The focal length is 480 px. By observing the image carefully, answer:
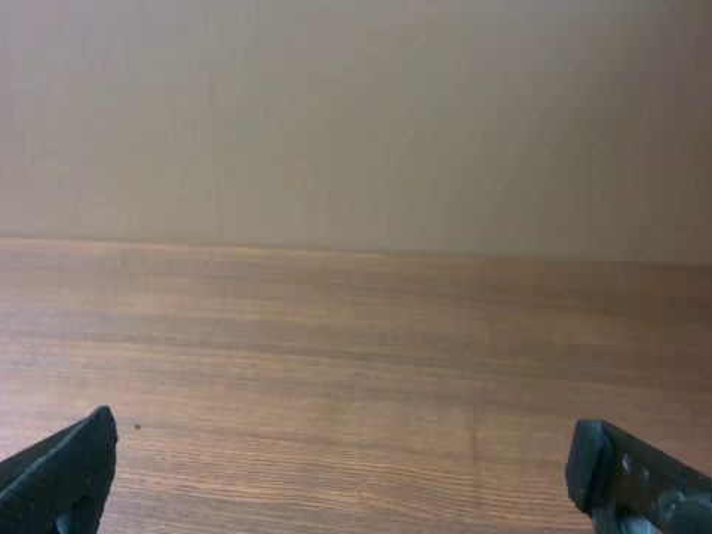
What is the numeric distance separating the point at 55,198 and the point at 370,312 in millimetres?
466

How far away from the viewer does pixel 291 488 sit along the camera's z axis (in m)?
0.304

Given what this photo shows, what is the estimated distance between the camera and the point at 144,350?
17.01 inches

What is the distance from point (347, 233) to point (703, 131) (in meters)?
0.427

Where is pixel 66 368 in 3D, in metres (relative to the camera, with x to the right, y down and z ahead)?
(-0.249, 0.087, 0.406)

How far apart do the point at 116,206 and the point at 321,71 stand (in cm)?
32.9

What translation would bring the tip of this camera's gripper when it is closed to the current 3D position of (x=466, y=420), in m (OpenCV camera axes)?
(0.084, 0.080, 0.266)

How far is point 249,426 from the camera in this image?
1.152 feet

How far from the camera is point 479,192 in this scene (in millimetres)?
594

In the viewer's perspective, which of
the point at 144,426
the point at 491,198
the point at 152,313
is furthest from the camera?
the point at 491,198

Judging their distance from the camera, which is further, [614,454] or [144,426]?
[144,426]

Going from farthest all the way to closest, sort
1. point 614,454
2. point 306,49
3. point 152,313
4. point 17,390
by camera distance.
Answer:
point 306,49 → point 152,313 → point 17,390 → point 614,454

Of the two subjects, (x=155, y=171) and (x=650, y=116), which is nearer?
(x=650, y=116)

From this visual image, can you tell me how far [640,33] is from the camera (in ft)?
1.655

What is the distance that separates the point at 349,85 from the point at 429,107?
96 millimetres

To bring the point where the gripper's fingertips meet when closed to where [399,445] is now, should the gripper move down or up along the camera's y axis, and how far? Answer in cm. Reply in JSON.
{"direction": "down", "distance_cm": 9.1}

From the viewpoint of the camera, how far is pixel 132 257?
0.613 m

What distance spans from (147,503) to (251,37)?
0.473 metres

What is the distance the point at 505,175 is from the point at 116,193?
50.1 centimetres

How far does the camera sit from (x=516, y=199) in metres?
0.595

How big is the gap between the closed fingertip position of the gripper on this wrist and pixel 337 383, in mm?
307

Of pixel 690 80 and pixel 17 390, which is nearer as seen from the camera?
pixel 17 390

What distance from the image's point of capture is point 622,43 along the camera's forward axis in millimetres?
510

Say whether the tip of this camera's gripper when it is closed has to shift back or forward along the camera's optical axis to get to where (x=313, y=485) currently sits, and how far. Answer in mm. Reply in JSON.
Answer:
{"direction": "forward", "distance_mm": 211}

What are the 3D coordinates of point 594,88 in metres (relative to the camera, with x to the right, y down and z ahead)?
(0.263, -0.198, 0.531)

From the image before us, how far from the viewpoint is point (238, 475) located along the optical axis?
1.023 ft

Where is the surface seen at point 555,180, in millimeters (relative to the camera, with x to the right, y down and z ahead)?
(240, -104, 580)
